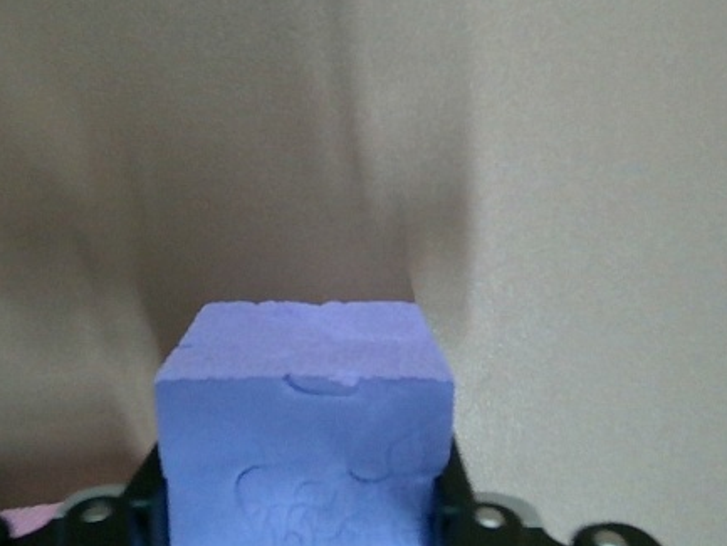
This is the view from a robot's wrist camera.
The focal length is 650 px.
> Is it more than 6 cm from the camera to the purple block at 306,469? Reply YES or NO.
YES
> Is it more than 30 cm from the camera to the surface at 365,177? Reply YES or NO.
NO
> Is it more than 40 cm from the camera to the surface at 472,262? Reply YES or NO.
NO
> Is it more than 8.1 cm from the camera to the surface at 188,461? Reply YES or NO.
YES
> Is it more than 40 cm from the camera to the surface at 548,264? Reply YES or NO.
NO
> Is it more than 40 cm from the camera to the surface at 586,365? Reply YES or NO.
NO
